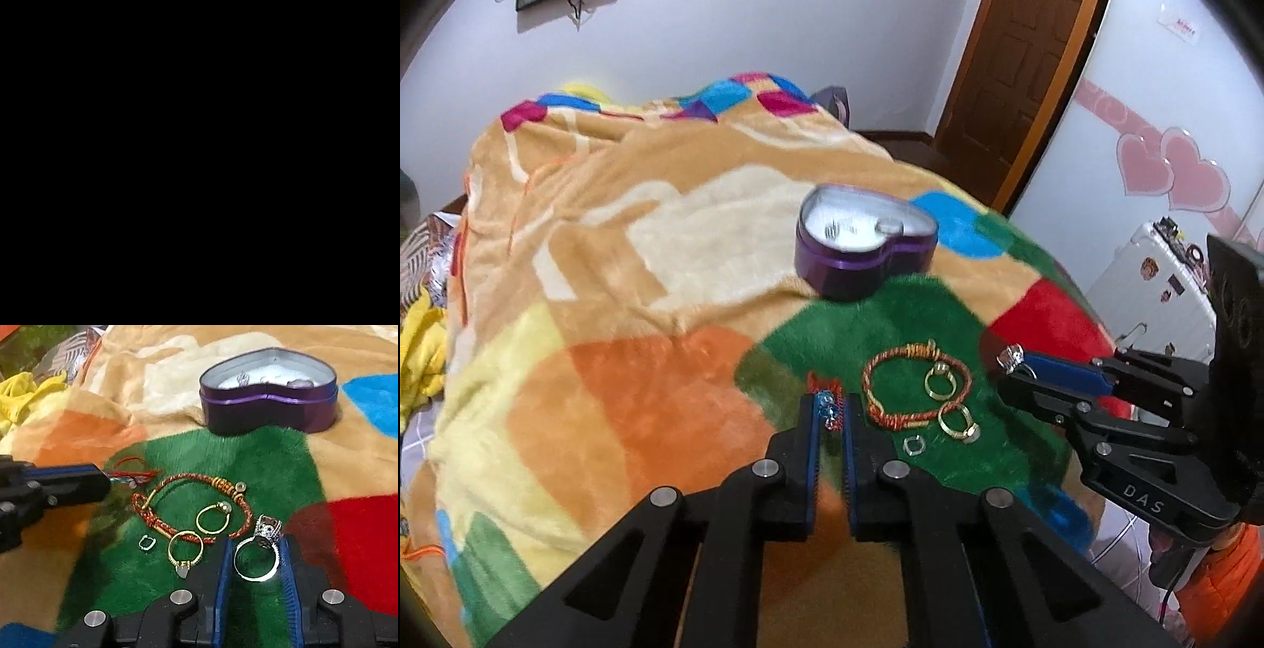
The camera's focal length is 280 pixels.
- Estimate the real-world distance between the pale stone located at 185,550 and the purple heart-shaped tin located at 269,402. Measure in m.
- 0.107 m
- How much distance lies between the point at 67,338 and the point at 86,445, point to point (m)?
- 1.810 m
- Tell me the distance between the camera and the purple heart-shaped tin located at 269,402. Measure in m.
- 0.174 m
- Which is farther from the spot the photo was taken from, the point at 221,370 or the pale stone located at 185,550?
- the point at 221,370
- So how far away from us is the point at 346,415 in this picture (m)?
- 0.182 m
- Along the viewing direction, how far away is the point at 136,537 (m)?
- 0.161 m
